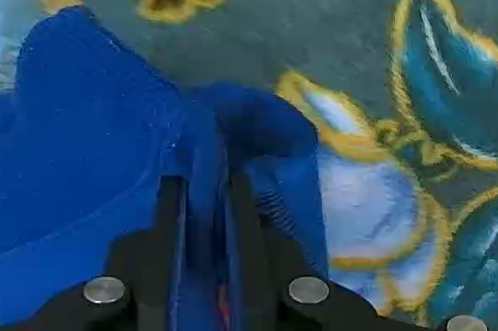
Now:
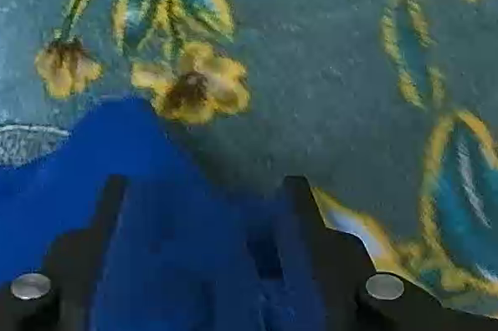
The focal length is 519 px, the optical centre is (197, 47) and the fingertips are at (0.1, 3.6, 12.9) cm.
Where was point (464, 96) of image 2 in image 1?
out of view
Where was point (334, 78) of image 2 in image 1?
out of view
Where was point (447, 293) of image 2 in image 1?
[425, 171]
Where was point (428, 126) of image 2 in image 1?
[391, 1]
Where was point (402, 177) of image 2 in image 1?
[370, 52]
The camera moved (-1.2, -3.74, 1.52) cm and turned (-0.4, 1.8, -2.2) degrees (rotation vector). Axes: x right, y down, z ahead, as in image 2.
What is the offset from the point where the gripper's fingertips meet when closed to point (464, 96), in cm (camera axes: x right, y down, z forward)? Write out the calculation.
In image 1: out of view, so can't triangulate
Depth ≈ 13.8 cm
Right of the camera ≈ 7.9 cm
Down from the camera ≈ 1.4 cm
Offset = (right, down, depth) − fingertips = (7.9, 1.4, 13.8) − (0.1, 3.6, 12.9) = (7.8, -2.2, 0.9) cm
Between the fingers? no
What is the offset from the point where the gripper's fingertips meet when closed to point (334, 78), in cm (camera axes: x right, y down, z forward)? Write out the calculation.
In image 1: out of view, so can't triangulate
Depth ≈ 15.5 cm
Right of the camera = (x − centre x) × depth / focal length = (334 − 197) × 15.5 / 519 = 4.1 cm
Down from the camera = (y − centre y) × depth / focal length = (78 − 47) × 15.5 / 519 = 0.9 cm
Offset = (right, down, depth) − fingertips = (4.1, 0.9, 15.5) − (0.1, 3.6, 12.9) = (4.0, -2.7, 2.6) cm
Between the fingers? no
